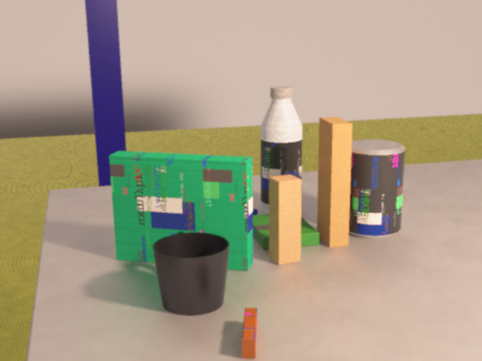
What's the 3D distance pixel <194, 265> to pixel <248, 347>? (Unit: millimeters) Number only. 97
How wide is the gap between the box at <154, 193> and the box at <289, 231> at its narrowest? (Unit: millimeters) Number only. 23
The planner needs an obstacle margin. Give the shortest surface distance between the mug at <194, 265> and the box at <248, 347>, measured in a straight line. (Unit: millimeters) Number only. 40
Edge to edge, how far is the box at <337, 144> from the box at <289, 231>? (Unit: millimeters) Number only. 52
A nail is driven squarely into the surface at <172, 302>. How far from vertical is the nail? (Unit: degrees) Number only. 83
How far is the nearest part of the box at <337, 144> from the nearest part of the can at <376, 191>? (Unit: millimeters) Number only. 11
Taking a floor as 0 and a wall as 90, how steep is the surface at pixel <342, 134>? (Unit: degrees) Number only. 90
